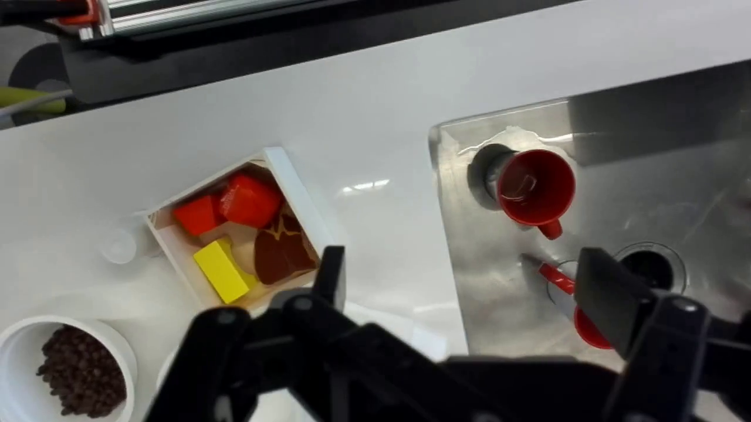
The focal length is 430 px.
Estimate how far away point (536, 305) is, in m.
0.600
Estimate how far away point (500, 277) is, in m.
0.596
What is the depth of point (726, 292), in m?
0.596
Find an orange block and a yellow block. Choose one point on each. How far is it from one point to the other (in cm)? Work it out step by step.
Orange block: at (199, 215), depth: about 41.1 cm
Yellow block: at (222, 272), depth: about 42.3 cm
Gap across the image: about 5.9 cm
Depth gap = 42.3 - 41.1 = 1.2 cm
Straight-line distance = sqrt(gap across the image^2 + depth gap^2) = sqrt(5.9^2 + 1.2^2) = 6.0 cm
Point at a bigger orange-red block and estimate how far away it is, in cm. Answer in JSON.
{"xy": [251, 200], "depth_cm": 39.6}
